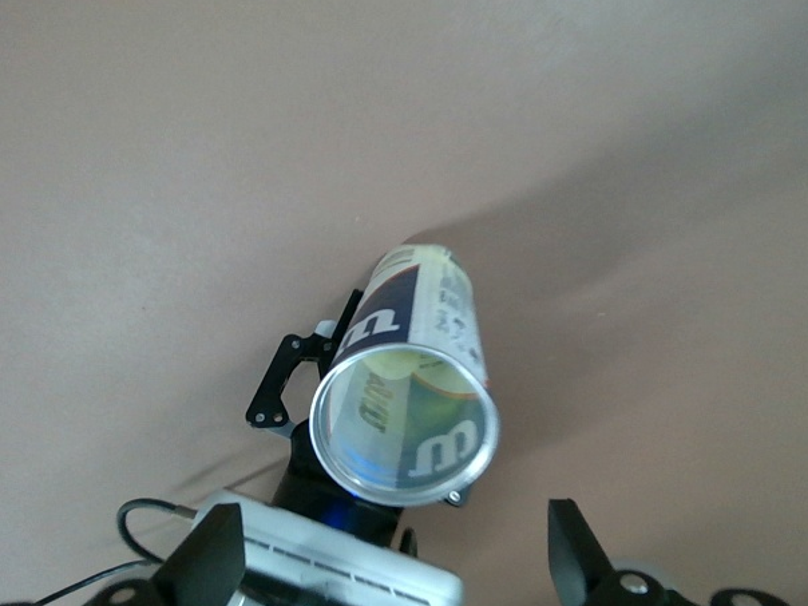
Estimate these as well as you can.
* **the can approach depth from the gripper tips:** 11.2 cm.
